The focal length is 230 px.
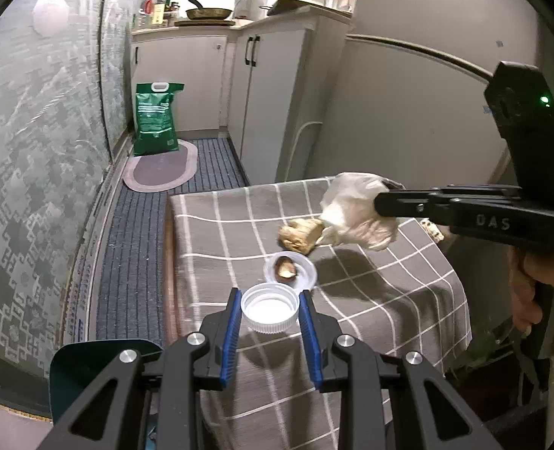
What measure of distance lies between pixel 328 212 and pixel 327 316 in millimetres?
98

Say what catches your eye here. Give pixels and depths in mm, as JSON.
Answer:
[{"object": "white bottle cap", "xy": [270, 312], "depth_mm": 114}, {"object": "green bag", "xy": [157, 119], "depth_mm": 1051}, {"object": "grey checked tablecloth", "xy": [233, 232], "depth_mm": 205}]

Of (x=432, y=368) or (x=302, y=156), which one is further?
(x=302, y=156)

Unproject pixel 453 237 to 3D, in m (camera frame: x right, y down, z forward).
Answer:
(0.243, 0.013, 0.250)

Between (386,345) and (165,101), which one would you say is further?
(165,101)

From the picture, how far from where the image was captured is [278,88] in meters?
0.57

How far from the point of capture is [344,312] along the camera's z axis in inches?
6.11

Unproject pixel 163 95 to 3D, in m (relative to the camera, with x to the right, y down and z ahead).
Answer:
(-0.616, -0.726, 1.029)

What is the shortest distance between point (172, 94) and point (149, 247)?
2.945 feet

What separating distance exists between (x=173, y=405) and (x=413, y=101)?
40.1 cm

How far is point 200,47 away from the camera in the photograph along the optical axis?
0.94m

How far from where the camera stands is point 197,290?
0.15 metres

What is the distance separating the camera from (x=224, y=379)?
6.2 centimetres

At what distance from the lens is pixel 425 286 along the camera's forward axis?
181 mm

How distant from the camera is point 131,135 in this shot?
3.604ft

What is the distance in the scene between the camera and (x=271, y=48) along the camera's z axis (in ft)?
1.90

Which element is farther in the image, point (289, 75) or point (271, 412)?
point (289, 75)

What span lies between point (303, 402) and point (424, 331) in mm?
121
